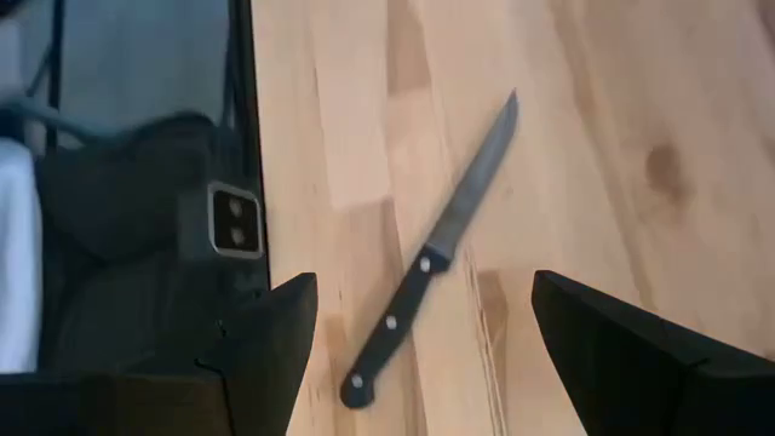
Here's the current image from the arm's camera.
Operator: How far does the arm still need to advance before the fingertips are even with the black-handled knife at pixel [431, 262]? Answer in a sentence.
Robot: Along where the gripper points, the separation between its tips and the black-handled knife at pixel [431, 262] is 113 mm.
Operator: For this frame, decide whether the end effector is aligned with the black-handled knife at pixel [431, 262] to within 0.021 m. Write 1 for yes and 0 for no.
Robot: 0
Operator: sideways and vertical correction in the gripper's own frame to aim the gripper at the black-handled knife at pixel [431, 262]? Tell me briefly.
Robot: Go 10 mm to the right and 51 mm down.
